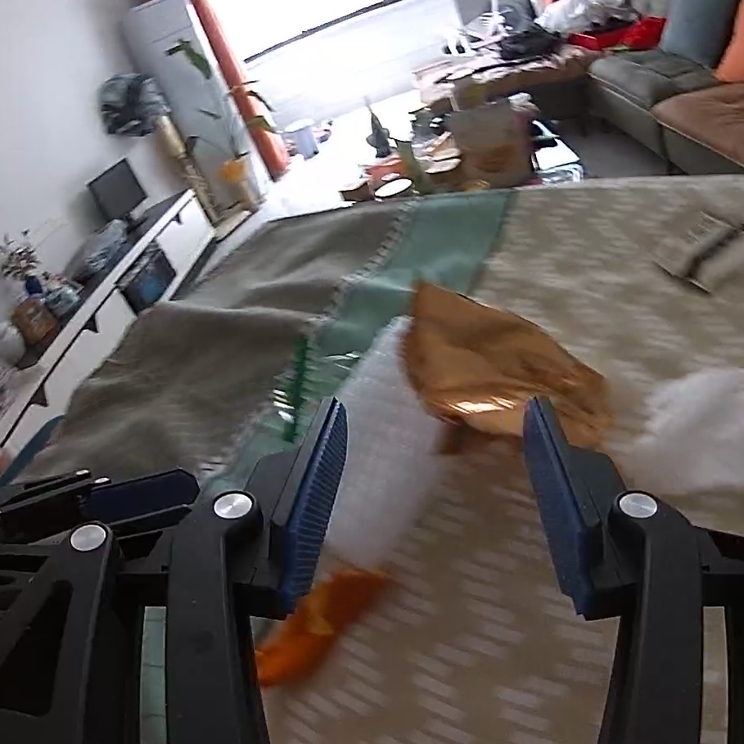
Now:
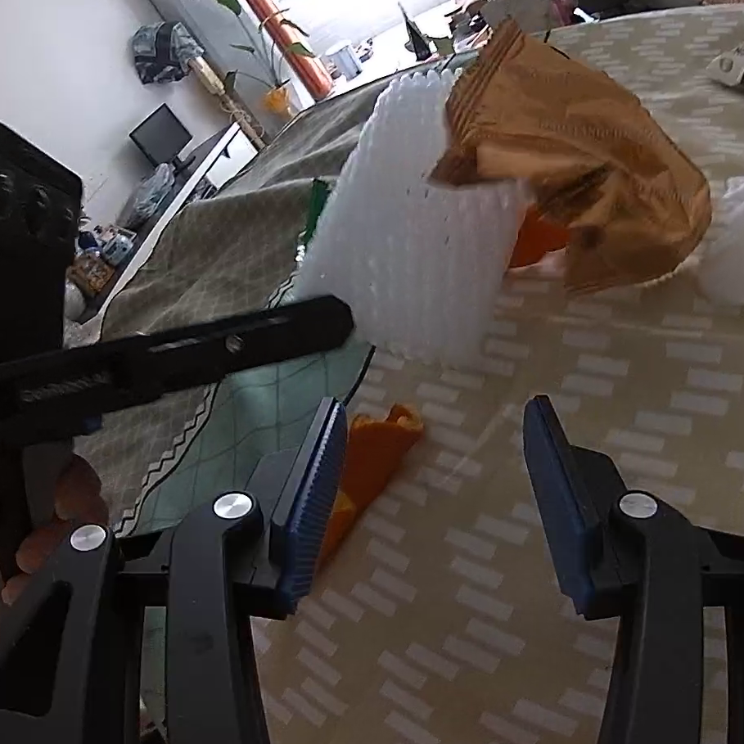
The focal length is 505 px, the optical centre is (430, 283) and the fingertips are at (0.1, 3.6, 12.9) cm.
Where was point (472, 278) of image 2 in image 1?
[424, 465]
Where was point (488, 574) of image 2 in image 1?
[447, 689]
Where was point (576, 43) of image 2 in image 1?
[538, 208]
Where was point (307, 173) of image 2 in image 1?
[278, 302]
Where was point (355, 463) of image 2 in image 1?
[331, 599]
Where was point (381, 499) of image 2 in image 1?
[354, 625]
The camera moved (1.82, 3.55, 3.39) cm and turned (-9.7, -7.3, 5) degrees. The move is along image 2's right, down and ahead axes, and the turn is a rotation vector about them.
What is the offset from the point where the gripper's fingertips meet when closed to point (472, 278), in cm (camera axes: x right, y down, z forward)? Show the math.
In image 1: (424, 465)
Lens distortion: too large to triangulate
Estimated depth ≈ 15.4 cm
Right of the camera = (x - centre x) · depth / focal length = (472 - 430) · 15.4 / 505 = 1.3 cm
Down from the camera = (y - centre y) · depth / focal length = (278 - 283) · 15.4 / 505 = -0.2 cm
From the fingertips = (right, down, depth) - fingertips = (1.3, -0.2, 15.4) - (0.1, 3.6, 12.9) = (1.2, -3.8, 2.5) cm
Would the fingertips close on that exact spot? no
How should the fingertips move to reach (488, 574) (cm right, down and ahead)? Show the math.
In image 1: (447, 689)
Lens distortion: too large to triangulate
Estimated depth ≈ 11.3 cm
Right of the camera ≈ 1.5 cm
Down from the camera ≈ 7.5 cm
From the fingertips = (right, down, depth) - fingertips = (1.5, 7.5, 11.3) - (0.1, 3.6, 12.9) = (1.4, 3.9, -1.6) cm
Would the fingertips close on that exact spot? no
